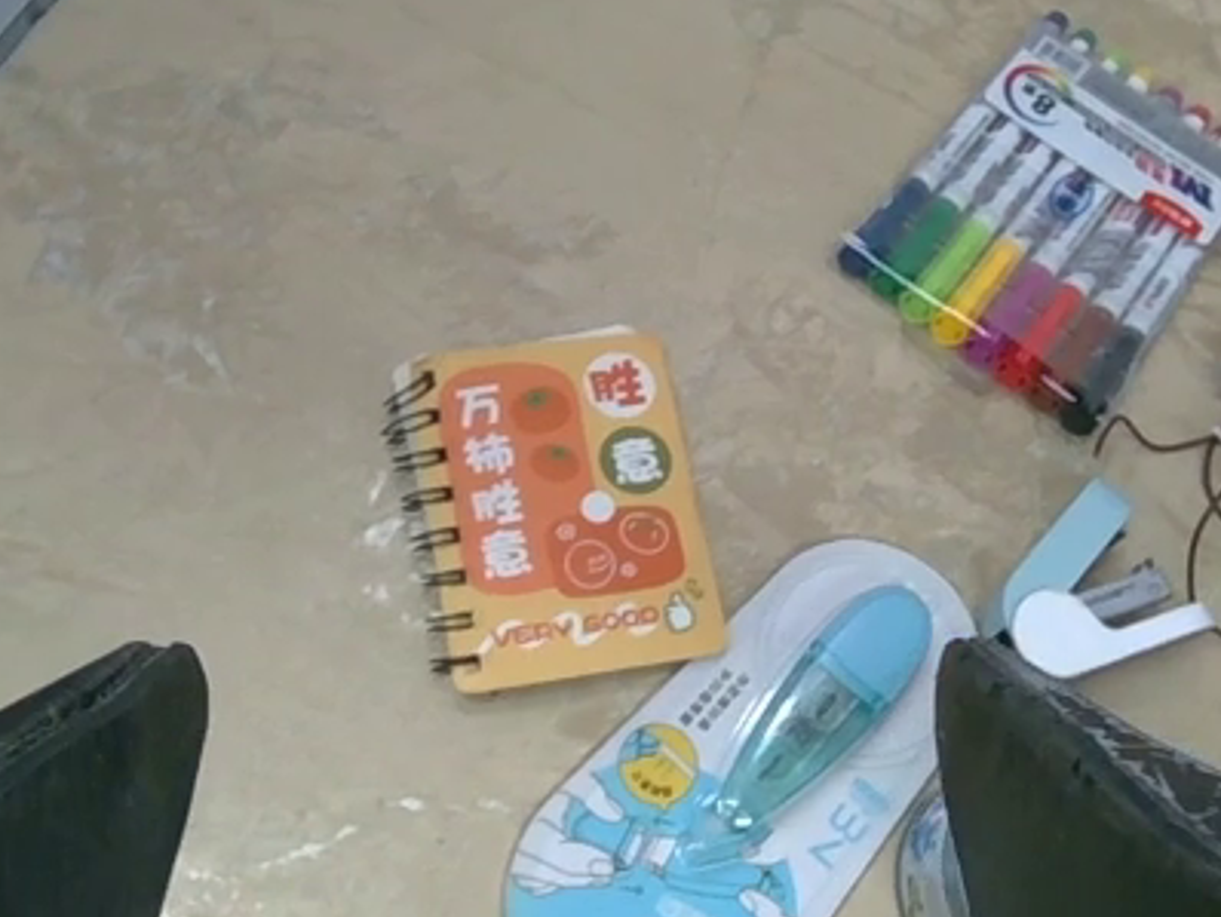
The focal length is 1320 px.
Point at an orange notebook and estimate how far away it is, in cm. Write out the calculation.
Pixel: (556, 504)
Endpoints: (517, 344), (585, 677)
Size in the image = √((585 − 517)² + (677 − 344)²) = 340 px
Real size ≈ 10.4 cm
Distance from the camera = focal length × real size / size in the image = 1320 × 10.4 / 340 = 40.4 cm
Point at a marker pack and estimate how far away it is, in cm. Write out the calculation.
Pixel: (1053, 216)
Endpoints: (939, 137), (1178, 299)
Size in the image = √((1178 − 939)² + (299 − 137)²) = 289 px
Real size ≈ 9.7 cm
Distance from the camera = focal length × real size / size in the image = 1320 × 9.7 / 289 = 44.3 cm
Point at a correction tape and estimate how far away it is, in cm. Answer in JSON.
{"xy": [740, 798], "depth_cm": 35.8}
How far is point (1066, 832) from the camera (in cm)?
10.5
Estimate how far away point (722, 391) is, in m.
0.42
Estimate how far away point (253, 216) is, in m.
0.43
